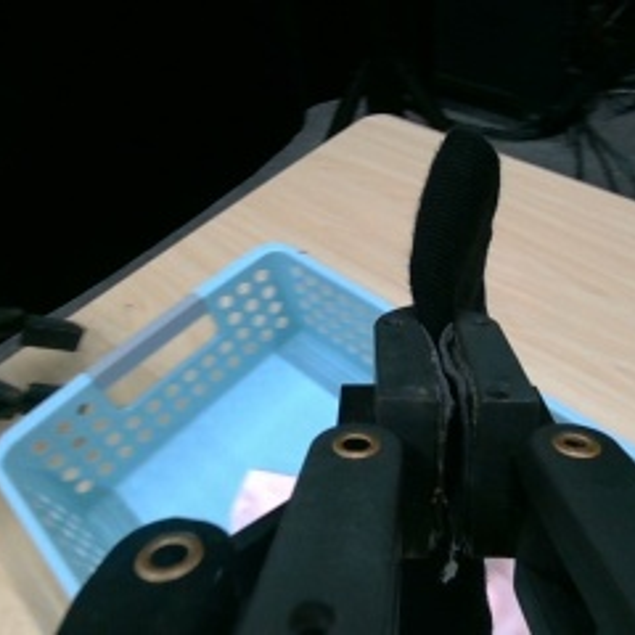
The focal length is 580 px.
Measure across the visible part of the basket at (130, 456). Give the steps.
Physical size ≈ 20.8 cm
Opposite edges: (33, 538), (369, 293)
Apparent size = √((369 - 33)² + (538 - 293)²) = 416 px
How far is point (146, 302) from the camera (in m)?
0.49
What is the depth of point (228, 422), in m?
0.39
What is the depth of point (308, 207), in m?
0.55
